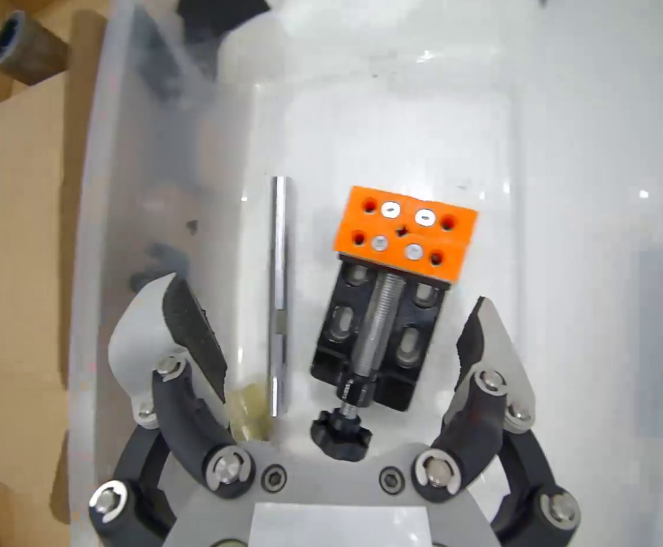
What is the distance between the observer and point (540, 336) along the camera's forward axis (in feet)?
0.48

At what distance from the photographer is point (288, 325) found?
18.0 cm

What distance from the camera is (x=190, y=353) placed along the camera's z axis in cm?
8.7

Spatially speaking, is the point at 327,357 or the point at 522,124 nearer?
the point at 327,357

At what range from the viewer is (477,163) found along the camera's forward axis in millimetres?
164

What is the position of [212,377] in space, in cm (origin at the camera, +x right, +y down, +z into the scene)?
(-3.9, 3.4, 8.8)

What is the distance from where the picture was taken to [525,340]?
0.15m

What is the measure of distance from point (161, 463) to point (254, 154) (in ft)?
0.60

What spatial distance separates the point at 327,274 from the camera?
0.582 feet

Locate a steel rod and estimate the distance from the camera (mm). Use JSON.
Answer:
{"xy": [278, 298], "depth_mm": 177}

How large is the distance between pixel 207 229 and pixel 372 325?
0.12 meters

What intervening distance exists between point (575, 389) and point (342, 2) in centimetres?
28.6

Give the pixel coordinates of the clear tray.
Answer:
(586, 274)

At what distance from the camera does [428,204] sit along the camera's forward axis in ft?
0.39

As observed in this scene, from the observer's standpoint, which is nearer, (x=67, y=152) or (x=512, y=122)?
(x=67, y=152)

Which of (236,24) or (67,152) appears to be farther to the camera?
(236,24)

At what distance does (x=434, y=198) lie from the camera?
16.7 cm

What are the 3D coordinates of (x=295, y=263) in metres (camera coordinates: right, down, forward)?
(-0.024, -0.007, 0.183)

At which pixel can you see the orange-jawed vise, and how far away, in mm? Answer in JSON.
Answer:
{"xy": [402, 236], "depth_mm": 121}

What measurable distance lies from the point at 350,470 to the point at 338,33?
248 millimetres
